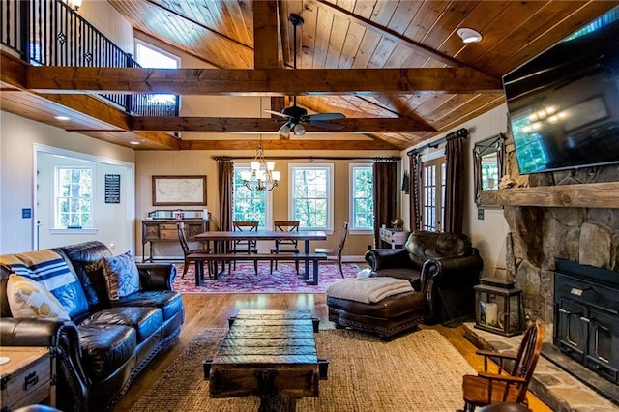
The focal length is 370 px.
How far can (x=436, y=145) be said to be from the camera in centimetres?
604

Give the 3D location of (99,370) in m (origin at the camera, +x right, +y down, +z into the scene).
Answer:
(-1.29, 1.01, 2.30)

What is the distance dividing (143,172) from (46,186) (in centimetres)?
192

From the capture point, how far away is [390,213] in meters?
8.17

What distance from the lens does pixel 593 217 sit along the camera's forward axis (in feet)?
9.08

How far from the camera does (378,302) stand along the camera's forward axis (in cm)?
373

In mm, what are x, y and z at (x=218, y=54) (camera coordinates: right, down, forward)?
(-1778, -2944, 7277)

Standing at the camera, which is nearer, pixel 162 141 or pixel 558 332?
pixel 558 332

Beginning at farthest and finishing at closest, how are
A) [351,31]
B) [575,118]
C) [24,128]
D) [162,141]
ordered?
[162,141] → [24,128] → [351,31] → [575,118]

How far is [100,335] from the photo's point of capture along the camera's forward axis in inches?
98.8

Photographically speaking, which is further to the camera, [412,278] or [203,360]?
[412,278]

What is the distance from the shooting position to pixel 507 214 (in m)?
3.60

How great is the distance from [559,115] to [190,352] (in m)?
3.57

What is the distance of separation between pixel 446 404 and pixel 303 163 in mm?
6356

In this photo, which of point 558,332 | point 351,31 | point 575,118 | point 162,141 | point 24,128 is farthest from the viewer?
point 162,141

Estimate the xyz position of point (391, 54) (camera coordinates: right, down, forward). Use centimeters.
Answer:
(91, -168, 416)

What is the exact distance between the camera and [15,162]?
4.65 meters

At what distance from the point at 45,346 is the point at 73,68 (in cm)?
275

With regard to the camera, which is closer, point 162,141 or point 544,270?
point 544,270

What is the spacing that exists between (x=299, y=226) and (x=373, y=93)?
498 centimetres

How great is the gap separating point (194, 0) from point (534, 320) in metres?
5.42

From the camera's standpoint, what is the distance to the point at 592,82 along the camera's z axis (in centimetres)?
232

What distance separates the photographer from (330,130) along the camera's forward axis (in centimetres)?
528
